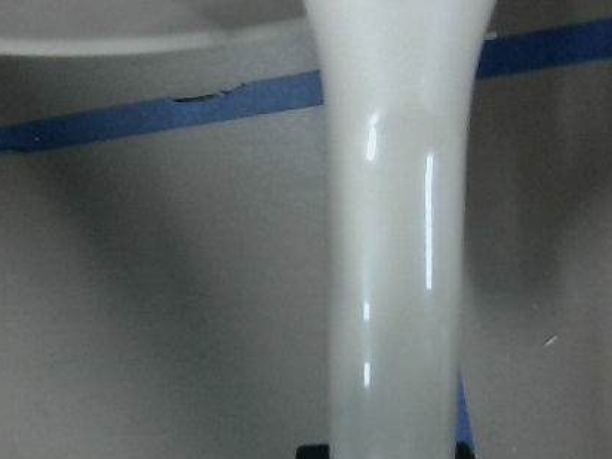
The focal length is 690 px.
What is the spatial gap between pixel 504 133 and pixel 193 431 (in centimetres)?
16.7

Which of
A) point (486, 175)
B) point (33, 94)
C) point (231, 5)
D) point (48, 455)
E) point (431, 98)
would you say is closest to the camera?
point (431, 98)

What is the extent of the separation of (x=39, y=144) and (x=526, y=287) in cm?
15.9

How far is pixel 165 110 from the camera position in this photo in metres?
0.205

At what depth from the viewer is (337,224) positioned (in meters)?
0.115

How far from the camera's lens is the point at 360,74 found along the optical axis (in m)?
0.106

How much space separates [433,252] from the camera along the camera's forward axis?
11.1 cm

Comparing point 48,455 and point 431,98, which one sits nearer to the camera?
point 431,98

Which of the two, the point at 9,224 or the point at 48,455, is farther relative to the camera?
the point at 48,455

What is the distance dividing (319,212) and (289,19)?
2.60 inches

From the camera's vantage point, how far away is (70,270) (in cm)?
24.5

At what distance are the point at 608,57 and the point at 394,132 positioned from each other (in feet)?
0.299

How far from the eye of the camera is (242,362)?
0.808ft

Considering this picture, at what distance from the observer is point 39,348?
26.8cm

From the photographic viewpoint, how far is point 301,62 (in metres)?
0.189

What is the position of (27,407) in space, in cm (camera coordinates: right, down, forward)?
(-11.5, 7.4, 28.8)

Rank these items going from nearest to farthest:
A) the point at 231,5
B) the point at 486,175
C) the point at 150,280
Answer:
the point at 231,5
the point at 486,175
the point at 150,280

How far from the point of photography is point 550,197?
189 millimetres

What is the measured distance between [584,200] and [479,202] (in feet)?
0.093

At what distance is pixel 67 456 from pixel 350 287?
0.755ft

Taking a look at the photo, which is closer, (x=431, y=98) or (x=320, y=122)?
(x=431, y=98)

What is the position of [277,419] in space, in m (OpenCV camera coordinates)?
(-0.010, 0.071, 0.256)

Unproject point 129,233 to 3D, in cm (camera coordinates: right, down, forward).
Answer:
(-5.8, 0.1, 23.1)
